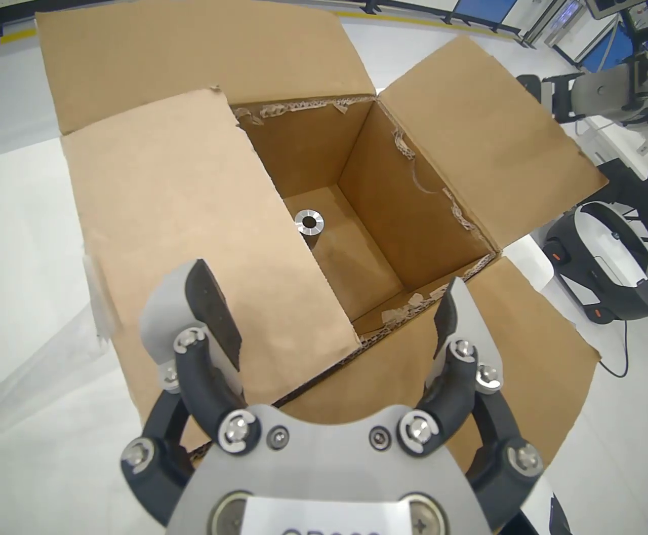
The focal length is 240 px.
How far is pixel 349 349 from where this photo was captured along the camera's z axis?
5.62 inches

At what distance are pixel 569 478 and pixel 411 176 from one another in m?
1.743

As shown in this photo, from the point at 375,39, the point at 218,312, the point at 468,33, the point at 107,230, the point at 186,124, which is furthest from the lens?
the point at 468,33

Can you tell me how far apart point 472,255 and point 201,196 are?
255 mm

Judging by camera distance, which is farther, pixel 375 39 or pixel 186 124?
pixel 375 39

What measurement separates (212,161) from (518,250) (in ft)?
1.898

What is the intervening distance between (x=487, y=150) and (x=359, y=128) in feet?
0.512

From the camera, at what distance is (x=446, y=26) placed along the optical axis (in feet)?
8.971

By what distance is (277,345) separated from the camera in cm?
13.5

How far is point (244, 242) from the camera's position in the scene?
0.488 ft

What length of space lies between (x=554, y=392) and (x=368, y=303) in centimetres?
21.5

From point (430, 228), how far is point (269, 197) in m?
0.205

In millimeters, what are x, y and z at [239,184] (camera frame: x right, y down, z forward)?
(-61, -56, 161)

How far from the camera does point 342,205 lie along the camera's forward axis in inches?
15.66

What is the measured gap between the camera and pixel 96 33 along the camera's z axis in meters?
0.169

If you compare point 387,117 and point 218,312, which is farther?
point 387,117

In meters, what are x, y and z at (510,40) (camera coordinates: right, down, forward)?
(2.844, -3.604, 3.424)

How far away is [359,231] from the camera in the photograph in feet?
1.267

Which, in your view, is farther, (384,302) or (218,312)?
(384,302)

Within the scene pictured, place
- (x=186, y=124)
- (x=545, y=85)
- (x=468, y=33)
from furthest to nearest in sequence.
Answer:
(x=468, y=33)
(x=545, y=85)
(x=186, y=124)

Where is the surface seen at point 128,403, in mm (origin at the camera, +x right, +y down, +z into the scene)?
(-207, 138, 235)

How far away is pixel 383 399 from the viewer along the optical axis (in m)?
0.143

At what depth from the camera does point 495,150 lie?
0.792 feet
